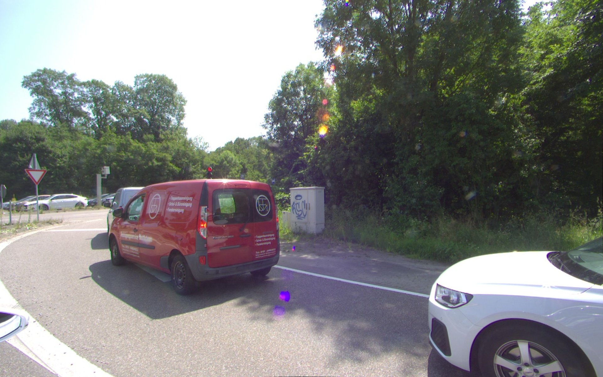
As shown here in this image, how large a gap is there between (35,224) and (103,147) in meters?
38.0

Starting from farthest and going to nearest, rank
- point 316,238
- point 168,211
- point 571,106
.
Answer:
point 571,106 > point 316,238 > point 168,211

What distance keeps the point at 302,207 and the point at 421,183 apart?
4560 mm

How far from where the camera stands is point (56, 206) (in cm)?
2642

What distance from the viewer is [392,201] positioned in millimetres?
12986

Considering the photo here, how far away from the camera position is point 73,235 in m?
11.5

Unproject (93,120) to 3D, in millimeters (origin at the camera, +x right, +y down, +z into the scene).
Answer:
(-45328, -15449, 66913)

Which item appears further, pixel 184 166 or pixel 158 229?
pixel 184 166

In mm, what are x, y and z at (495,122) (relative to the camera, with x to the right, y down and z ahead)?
(6374, -2275, 10134)

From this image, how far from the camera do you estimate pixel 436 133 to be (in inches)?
417

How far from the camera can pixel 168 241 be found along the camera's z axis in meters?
4.95

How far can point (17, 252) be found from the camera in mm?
8201

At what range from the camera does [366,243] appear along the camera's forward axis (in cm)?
910

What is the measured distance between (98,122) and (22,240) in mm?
67868

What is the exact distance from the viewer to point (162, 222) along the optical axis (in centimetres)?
520

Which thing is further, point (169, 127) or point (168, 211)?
point (169, 127)

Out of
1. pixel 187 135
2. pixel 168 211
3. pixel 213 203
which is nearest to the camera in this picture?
pixel 213 203

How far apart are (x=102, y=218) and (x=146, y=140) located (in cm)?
4027

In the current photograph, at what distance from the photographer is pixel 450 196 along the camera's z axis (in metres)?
14.8

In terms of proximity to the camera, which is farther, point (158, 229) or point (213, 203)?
point (158, 229)

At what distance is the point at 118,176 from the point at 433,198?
2117 inches

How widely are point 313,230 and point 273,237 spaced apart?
17.5 feet

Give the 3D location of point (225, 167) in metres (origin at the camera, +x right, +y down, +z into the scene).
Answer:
(-15.92, -5.32, 64.77)
